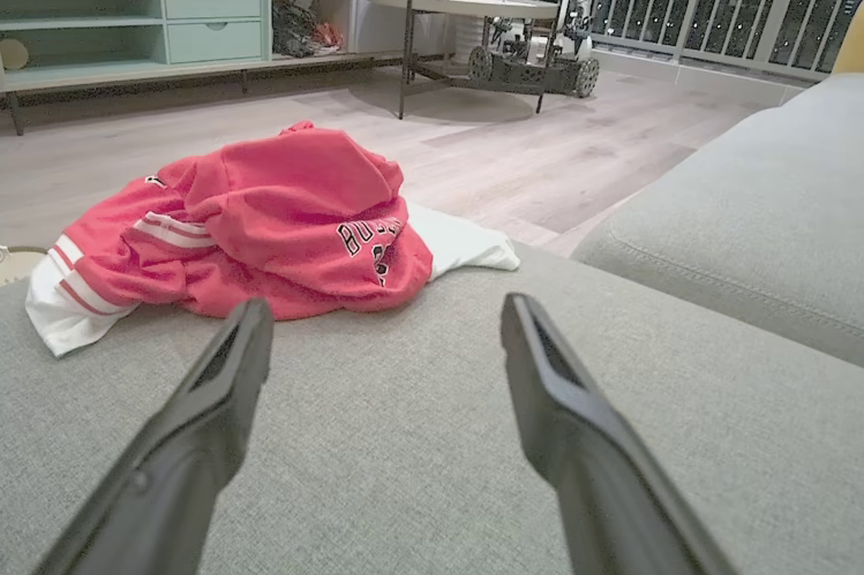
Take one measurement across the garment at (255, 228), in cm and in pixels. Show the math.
True size ≈ 25.8 cm
Endpoints: (45, 258), (407, 207)
Size in pixels = √((407 - 45)² + (258 - 207)²) = 366 px
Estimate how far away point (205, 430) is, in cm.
7.9
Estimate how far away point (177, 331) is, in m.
0.36
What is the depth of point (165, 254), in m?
0.37
